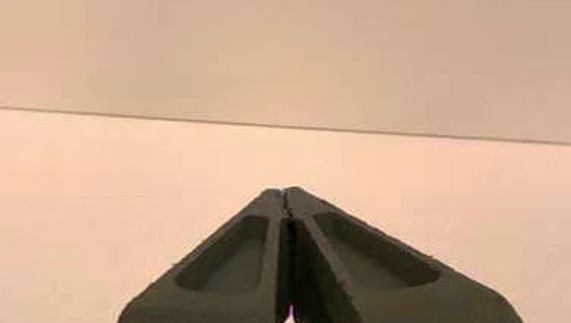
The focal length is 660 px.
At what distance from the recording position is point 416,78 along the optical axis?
65.0cm

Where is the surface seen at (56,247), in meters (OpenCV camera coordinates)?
(-0.193, 0.072, 0.551)

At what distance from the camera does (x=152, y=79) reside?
2.098 ft

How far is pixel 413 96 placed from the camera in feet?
2.181

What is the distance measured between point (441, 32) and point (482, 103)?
0.103 meters

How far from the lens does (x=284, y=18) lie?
23.49 inches

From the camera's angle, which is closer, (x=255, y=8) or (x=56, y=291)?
(x=56, y=291)

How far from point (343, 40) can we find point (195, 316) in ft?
1.808

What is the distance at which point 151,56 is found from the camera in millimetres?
620

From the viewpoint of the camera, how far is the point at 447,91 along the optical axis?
0.662m

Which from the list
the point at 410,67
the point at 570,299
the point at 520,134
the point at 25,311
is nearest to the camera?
the point at 25,311

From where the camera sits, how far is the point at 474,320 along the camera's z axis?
0.082 meters

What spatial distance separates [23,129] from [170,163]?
15.4 cm

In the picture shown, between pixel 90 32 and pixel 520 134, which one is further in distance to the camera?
pixel 520 134

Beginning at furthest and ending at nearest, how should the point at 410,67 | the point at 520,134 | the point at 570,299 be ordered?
the point at 520,134 > the point at 410,67 > the point at 570,299

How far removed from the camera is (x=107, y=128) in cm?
65.5

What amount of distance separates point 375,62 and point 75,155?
30.3 centimetres

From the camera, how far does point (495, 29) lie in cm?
61.4

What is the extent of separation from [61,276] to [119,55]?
21.5 centimetres

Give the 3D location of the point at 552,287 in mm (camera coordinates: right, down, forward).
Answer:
(226, 106, 588)

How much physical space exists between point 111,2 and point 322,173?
0.843 feet

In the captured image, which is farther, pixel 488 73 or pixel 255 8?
pixel 488 73

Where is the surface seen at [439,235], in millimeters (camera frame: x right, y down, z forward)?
(137, 65, 611)
